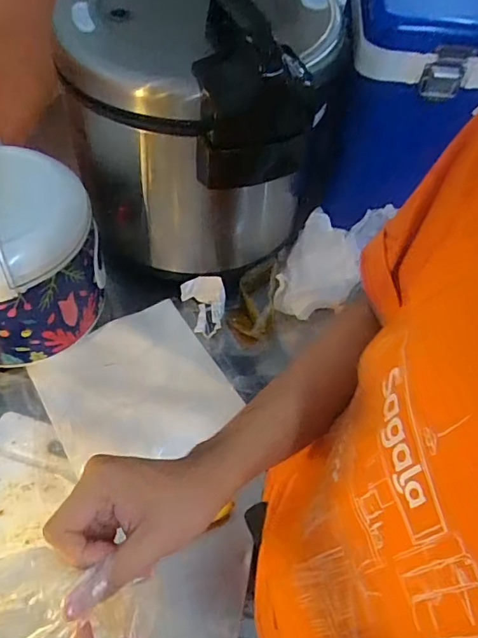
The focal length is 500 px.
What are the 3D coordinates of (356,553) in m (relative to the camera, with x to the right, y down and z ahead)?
(0.071, 0.142, 0.304)

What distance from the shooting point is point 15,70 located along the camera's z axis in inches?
46.25

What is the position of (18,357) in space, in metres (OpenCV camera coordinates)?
(-0.321, 0.057, 0.699)

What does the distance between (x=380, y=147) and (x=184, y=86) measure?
0.34 m

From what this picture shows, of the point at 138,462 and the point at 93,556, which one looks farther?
the point at 138,462

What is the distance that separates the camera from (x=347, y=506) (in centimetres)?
30.9

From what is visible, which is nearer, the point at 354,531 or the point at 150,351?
the point at 354,531

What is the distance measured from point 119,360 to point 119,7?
49.0 cm

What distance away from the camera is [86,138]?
0.69m

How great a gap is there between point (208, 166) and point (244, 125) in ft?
0.20

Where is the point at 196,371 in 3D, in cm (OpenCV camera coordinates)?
(-6.6, 8.0, 75.3)

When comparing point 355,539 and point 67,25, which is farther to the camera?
point 67,25

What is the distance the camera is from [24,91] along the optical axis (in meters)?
1.24

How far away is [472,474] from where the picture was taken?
22.5 centimetres

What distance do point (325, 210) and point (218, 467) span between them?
600mm

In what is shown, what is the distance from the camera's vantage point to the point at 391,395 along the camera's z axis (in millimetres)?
288

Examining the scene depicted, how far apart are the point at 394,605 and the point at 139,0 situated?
0.74 m

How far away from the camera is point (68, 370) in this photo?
0.72 metres

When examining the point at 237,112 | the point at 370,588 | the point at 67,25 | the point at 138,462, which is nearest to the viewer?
the point at 370,588

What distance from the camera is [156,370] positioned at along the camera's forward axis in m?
0.75

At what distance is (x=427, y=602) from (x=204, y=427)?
0.48 metres

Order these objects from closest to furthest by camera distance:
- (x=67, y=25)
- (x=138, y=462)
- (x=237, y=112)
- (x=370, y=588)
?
1. (x=370, y=588)
2. (x=138, y=462)
3. (x=237, y=112)
4. (x=67, y=25)

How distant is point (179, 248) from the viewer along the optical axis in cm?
78.0
